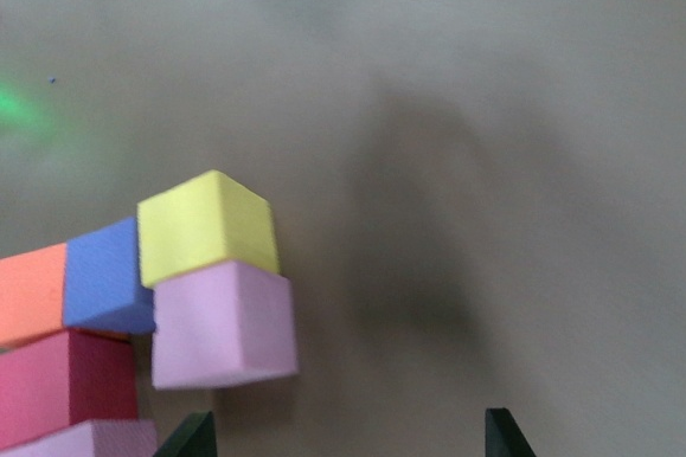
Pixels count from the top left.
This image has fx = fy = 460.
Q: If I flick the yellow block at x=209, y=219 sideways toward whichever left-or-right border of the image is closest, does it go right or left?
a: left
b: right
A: a
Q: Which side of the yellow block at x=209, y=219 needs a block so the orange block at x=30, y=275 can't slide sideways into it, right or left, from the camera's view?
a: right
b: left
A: b
